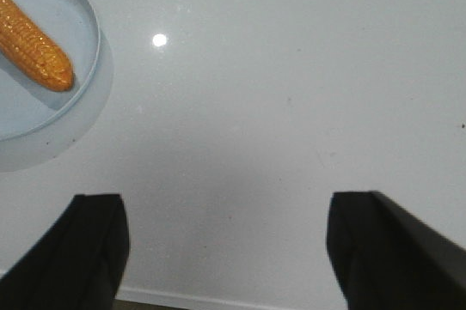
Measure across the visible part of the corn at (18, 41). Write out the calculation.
True size ≈ 3.8 cm
Edges: (5, 55), (35, 25)
Size in the image = √((35 - 5)² + (55 - 25)²) = 42 px
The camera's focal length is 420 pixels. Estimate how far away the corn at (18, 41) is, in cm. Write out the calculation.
Distance from the camera = focal length × true size / size in the image = 420 × 3.8 / 42 = 38.0 cm
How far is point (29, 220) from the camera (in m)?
0.36
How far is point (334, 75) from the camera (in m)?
0.40
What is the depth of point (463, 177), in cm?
35.6
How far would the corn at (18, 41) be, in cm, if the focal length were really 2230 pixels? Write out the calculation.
Distance from the camera = focal length × true size / size in the image = 2230 × 3.8 / 42 = 201.8 cm
